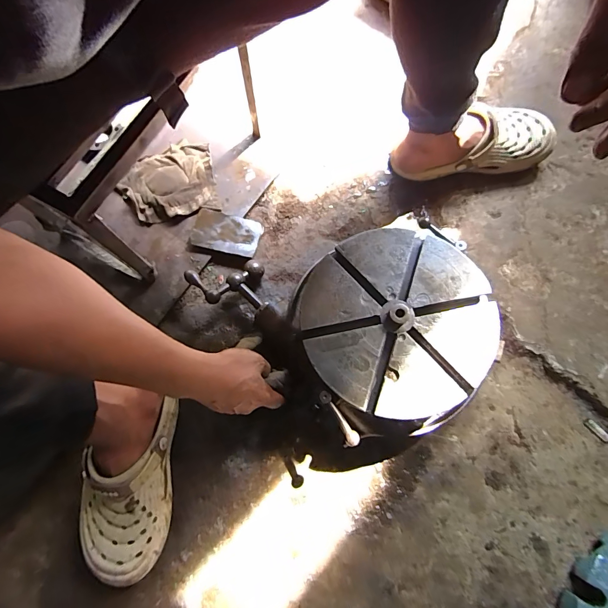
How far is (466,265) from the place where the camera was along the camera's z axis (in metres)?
0.469

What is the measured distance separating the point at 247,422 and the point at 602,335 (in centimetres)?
57.6

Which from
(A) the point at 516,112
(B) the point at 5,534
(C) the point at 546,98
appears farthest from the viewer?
(C) the point at 546,98

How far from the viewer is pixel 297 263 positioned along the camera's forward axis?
0.609 m

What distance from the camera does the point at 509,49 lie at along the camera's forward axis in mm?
739

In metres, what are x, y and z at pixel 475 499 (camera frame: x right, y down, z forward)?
(0.252, 0.288, 0.523)

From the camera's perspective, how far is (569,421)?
0.551 meters

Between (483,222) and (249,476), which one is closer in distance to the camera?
(249,476)

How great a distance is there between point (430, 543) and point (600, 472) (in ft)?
0.924

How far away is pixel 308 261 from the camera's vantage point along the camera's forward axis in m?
0.610

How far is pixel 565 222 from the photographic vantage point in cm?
60.8

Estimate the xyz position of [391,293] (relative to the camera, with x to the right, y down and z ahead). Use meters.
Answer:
(0.114, -0.013, 0.462)

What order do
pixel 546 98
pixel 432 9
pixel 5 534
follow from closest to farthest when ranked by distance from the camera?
pixel 432 9 < pixel 5 534 < pixel 546 98

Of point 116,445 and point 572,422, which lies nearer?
point 116,445

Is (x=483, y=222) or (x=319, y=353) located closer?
(x=319, y=353)

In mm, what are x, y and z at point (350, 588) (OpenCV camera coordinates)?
(64, 395, 492)

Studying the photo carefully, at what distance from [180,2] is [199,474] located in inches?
21.92

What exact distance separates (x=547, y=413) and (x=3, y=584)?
0.831 meters

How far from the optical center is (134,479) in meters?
0.433

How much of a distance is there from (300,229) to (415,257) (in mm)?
225

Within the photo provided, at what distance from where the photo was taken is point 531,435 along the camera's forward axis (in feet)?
1.786

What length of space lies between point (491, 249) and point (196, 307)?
50.1 centimetres

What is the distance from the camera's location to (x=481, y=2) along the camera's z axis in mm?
329
